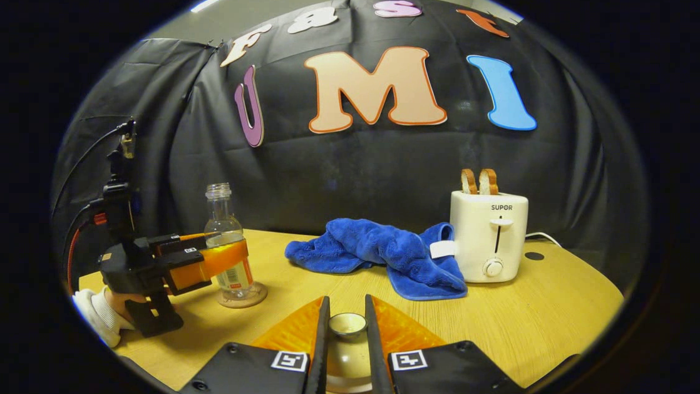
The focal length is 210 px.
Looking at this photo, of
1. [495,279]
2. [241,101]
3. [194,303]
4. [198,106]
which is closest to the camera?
[194,303]

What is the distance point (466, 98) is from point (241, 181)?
78.7 cm

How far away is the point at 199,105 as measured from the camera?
62.8 centimetres

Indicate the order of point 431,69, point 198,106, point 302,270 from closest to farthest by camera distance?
point 302,270 → point 431,69 → point 198,106

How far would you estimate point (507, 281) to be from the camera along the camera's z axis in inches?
10.18

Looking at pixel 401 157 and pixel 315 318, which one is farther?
pixel 401 157

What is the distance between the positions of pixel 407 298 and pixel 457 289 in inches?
3.33

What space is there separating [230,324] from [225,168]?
24.27 inches

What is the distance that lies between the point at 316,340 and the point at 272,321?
7.68 inches

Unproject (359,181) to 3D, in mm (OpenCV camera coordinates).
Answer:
(26, -49, 576)

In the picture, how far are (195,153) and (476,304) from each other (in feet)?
3.341

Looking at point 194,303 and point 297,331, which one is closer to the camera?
point 297,331

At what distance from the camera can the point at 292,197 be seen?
2.115ft

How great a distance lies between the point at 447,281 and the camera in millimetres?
270

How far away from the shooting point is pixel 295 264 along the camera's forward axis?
43.3 centimetres

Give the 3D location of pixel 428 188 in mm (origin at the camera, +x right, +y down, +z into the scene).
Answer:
(214, -30, 519)

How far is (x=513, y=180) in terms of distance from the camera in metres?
0.418

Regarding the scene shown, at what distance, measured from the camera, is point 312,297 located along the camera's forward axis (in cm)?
28.6

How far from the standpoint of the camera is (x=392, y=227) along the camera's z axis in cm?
39.9

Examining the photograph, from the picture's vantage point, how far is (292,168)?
24.49 inches

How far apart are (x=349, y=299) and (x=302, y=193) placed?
0.431 metres

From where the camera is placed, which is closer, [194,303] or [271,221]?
[194,303]

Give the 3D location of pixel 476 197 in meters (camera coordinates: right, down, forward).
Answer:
(0.210, -0.003, 0.287)
